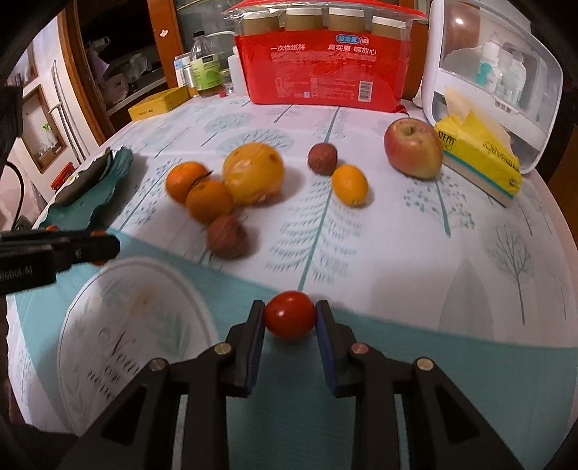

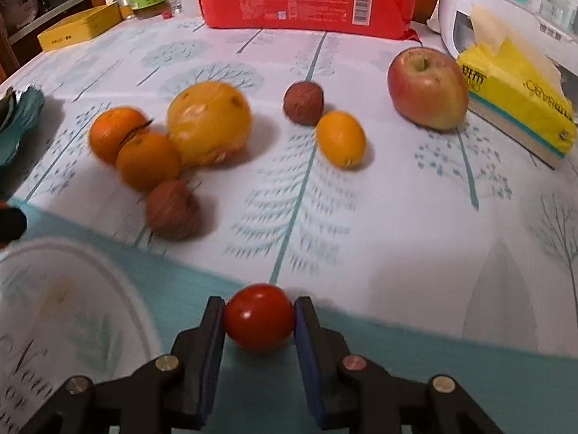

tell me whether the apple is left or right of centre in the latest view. right
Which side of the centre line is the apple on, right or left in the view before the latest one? right
